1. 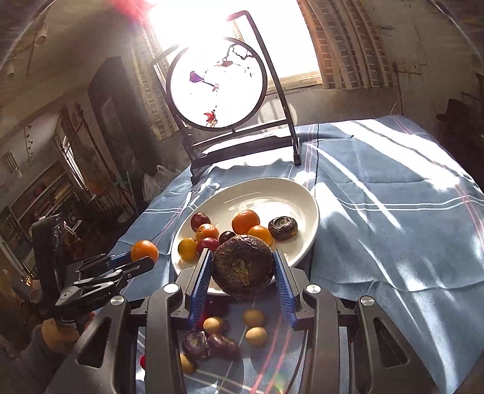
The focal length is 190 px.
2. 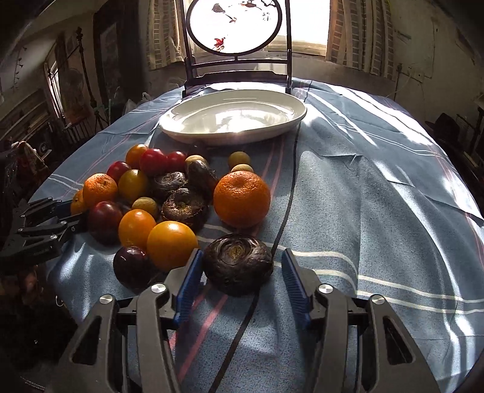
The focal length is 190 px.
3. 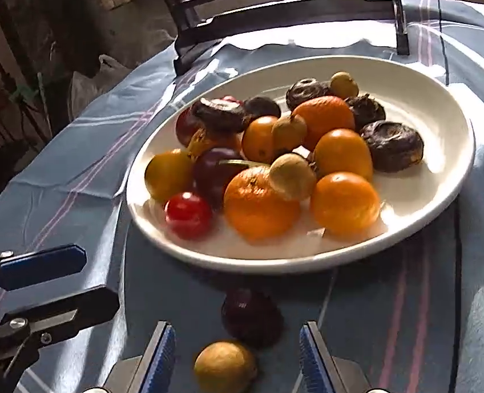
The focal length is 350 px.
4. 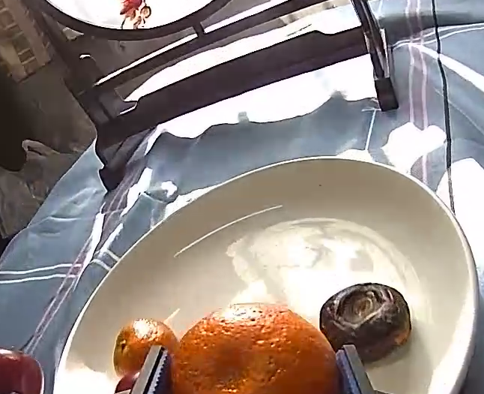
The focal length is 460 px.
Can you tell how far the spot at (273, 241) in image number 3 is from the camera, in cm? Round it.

21cm.

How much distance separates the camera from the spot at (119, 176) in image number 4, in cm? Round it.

57cm.

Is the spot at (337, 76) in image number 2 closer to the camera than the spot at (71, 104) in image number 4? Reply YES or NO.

YES.

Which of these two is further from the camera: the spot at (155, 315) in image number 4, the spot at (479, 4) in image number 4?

The spot at (479, 4) in image number 4.

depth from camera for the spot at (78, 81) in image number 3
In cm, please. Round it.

121cm.

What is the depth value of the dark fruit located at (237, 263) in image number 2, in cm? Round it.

11cm.

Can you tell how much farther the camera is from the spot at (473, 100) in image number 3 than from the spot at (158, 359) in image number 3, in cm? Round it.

16cm.

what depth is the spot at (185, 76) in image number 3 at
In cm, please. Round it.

51cm.

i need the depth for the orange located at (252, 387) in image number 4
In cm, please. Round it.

10cm.

